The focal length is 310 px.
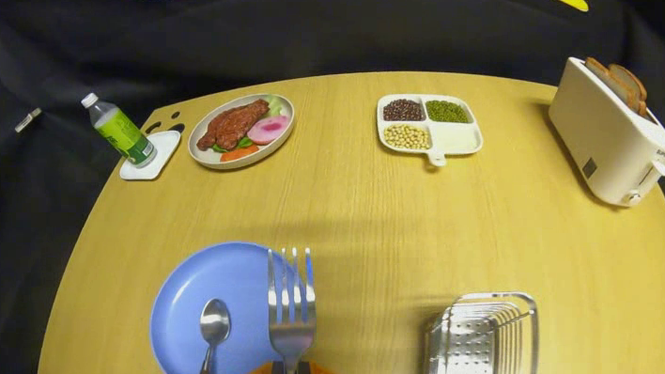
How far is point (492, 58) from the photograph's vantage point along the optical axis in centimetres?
56.9

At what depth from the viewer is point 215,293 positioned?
0.330 meters

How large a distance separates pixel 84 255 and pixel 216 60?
57.6cm

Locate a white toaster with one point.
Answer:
(610, 133)

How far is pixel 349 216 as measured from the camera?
1.244ft

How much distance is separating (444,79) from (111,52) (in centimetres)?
79.3

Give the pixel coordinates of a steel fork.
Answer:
[291, 305]

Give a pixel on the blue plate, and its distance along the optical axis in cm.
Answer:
(235, 272), 34.5 cm

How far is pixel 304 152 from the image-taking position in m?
0.485

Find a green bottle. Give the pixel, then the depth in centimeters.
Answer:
(119,132), 48.9 centimeters

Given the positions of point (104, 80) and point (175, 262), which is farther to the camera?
point (104, 80)

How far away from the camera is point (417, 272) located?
1.012 ft

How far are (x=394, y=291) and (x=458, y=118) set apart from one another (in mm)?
326

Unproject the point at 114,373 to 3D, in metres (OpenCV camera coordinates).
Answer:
(-0.301, 0.281, 0.267)

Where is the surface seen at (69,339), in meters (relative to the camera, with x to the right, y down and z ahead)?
(-0.448, 0.273, 0.316)

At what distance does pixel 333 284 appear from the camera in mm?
319

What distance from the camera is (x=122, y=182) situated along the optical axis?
56.0cm

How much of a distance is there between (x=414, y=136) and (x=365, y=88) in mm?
214

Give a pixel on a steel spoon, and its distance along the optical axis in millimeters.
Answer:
[211,338], 283 millimeters

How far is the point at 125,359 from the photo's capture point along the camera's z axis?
0.927 feet

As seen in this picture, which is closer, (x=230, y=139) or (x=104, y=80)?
(x=230, y=139)

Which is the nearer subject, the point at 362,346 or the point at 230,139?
the point at 362,346

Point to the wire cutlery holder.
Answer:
[482, 350]
